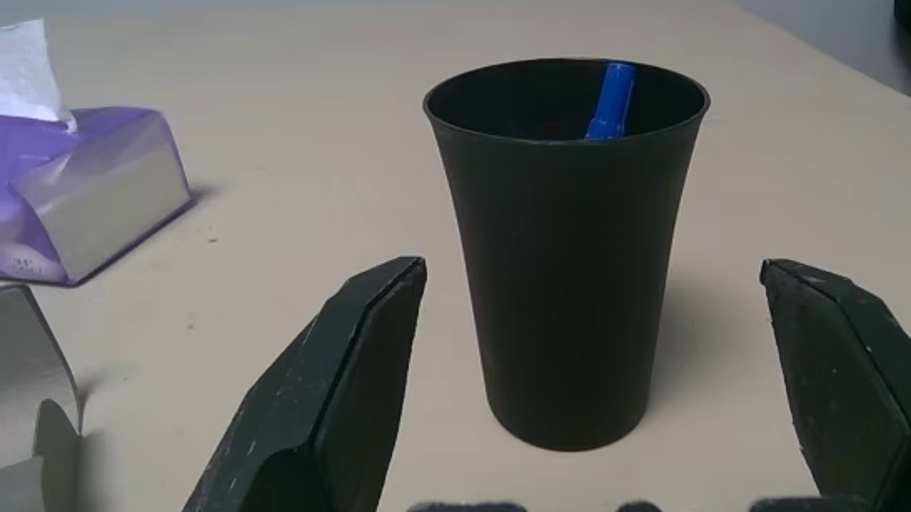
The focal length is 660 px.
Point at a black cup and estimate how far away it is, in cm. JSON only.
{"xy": [566, 259], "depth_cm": 17.5}
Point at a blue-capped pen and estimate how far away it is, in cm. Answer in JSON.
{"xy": [614, 100], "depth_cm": 21.1}
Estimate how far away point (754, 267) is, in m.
0.31
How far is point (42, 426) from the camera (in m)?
0.20
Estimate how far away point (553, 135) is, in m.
0.23
